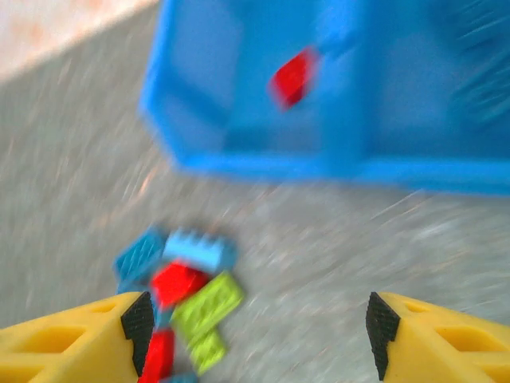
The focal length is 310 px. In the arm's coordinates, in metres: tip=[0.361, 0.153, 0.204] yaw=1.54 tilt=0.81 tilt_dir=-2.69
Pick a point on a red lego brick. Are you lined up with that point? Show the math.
Red lego brick: at (178, 281)
Going straight down, the gripper lands at: (358, 281)
Error right in the image ≈ -0.160 m
Error up in the image ≈ -0.002 m
Image right, in the arm's axes = (cos(yaw), sin(yaw)) = (cos(1.54), sin(1.54)) = (0.031, 1.000)
Image up, in the arm's axes = (-sin(yaw), cos(yaw)) = (-1.000, 0.031)
Move = error right × image right + error up × image up = -0.160 × (0.031, 1.000) + (-0.002) × (-1.000, 0.031) = (-0.003, -0.160) m
Goal = tip + move = (0.361, 0.153) + (-0.003, -0.160) = (0.358, -0.007) m
Distance to move = √((-0.003)² + (-0.160)²) = 0.160 m
Lined up (within 0.02 m)? 0.160 ≥ 0.02, so no
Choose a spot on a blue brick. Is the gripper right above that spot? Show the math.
Blue brick: at (211, 254)
Going straight down, the gripper lands at: (358, 281)
Error right in the image ≈ -0.123 m
Error up in the image ≈ 0.022 m
Image right, in the arm's axes = (cos(yaw), sin(yaw)) = (cos(1.54), sin(1.54)) = (0.031, 1.000)
Image up, in the arm's axes = (-sin(yaw), cos(yaw)) = (-1.000, 0.031)
Move = error right × image right + error up × image up = -0.123 × (0.031, 1.000) + 0.022 × (-1.000, 0.031) = (-0.026, -0.122) m
Goal = tip + move = (0.361, 0.153) + (-0.026, -0.122) = (0.335, 0.031) m
Distance to move = √((-0.026)² + (-0.122)²) = 0.125 m
Lined up (within 0.02 m)? 0.125 ≥ 0.02, so no
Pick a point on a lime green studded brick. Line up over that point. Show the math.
Lime green studded brick: at (199, 314)
Going straight down, the gripper lands at: (358, 281)
Error right in the image ≈ -0.144 m
Error up in the image ≈ -0.032 m
Image right, in the arm's axes = (cos(yaw), sin(yaw)) = (cos(1.54), sin(1.54)) = (0.031, 1.000)
Image up, in the arm's axes = (-sin(yaw), cos(yaw)) = (-1.000, 0.031)
Move = error right × image right + error up × image up = -0.144 × (0.031, 1.000) + (-0.032) × (-1.000, 0.031) = (0.028, -0.145) m
Goal = tip + move = (0.361, 0.153) + (0.028, -0.145) = (0.389, 0.008) m
Distance to move = √(0.028² + (-0.145)²) = 0.148 m
Lined up before the move (within 0.02 m)? 0.148 ≥ 0.02, so no
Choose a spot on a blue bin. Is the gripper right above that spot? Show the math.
Blue bin: at (404, 107)
Going straight down, the gripper lands at: (358, 281)
Error right in the image ≈ 0.051 m
Error up in the image ≈ 0.144 m
Image right, in the arm's axes = (cos(yaw), sin(yaw)) = (cos(1.54), sin(1.54)) = (0.031, 1.000)
Image up, in the arm's axes = (-sin(yaw), cos(yaw)) = (-1.000, 0.031)
Move = error right × image right + error up × image up = 0.051 × (0.031, 1.000) + 0.144 × (-1.000, 0.031) = (-0.142, 0.055) m
Goal = tip + move = (0.361, 0.153) + (-0.142, 0.055) = (0.219, 0.208) m
Distance to move = √((-0.142)² + 0.055²) = 0.152 m
Lined up (within 0.02 m)? 0.152 ≥ 0.02, so no
